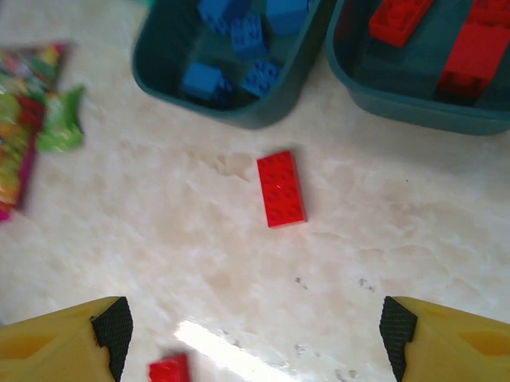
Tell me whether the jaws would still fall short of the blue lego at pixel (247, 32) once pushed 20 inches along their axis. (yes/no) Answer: no
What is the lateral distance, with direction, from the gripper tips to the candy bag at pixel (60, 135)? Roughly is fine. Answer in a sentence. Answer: The left/right displacement of the candy bag at pixel (60, 135) relative to the tool tip is 10 inches to the left.
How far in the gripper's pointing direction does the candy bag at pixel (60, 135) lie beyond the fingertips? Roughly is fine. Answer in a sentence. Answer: The remaining forward travel before the fingers are even with the candy bag at pixel (60, 135) is 13 inches.
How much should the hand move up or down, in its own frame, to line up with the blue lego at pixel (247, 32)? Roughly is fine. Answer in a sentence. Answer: The TCP, moving up or down in the tool frame to center on the blue lego at pixel (247, 32), needs to go 3 inches up.
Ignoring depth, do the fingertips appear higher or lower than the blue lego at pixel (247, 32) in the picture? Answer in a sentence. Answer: In the picture, the fingertips appear lower than the blue lego at pixel (247, 32).
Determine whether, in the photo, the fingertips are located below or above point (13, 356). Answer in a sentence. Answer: The fingertips appear above point (13, 356) in the photo.
